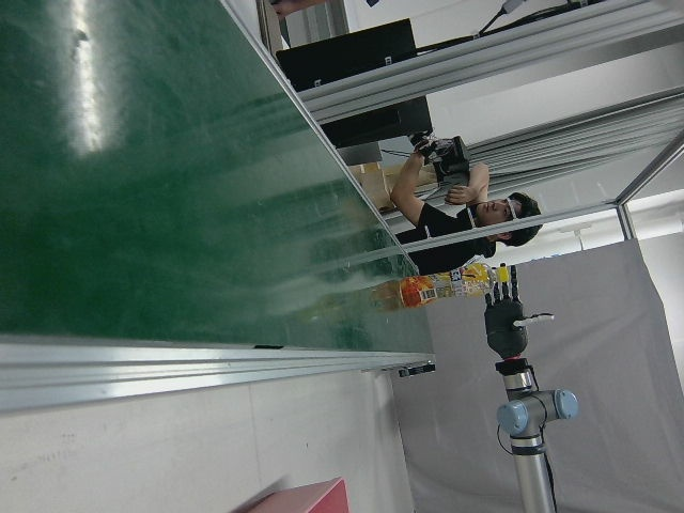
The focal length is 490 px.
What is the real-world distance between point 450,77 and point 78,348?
2.045 ft

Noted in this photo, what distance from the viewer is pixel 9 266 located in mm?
138

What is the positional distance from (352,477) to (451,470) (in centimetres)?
73.0

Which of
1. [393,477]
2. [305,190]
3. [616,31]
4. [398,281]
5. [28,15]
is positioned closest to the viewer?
[28,15]

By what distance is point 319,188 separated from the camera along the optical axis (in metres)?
0.512

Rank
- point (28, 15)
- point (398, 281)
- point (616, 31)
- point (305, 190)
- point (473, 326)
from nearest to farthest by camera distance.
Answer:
point (28, 15) → point (305, 190) → point (616, 31) → point (398, 281) → point (473, 326)

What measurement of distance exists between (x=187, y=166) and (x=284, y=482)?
25.84 inches

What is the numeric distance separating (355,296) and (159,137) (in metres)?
0.394

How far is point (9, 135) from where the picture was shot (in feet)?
0.478

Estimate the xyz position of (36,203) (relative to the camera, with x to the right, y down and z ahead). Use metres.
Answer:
(-0.094, -0.016, 0.151)

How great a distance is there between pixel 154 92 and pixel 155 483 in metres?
0.407

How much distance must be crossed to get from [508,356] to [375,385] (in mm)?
417

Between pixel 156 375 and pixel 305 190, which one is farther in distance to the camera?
pixel 305 190

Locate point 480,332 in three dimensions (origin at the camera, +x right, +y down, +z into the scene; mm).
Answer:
(483, 271, 1740)

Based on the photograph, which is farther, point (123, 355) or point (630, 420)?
point (630, 420)

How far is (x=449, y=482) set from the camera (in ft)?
5.508

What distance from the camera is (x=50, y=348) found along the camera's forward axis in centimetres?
14.8

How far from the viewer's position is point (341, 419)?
111.4cm

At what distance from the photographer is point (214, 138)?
284mm

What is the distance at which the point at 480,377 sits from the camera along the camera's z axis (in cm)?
171.2

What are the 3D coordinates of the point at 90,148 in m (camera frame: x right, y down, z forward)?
(-0.092, -0.039, 0.179)

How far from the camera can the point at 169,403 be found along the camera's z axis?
53.9cm

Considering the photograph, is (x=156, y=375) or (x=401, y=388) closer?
(x=156, y=375)
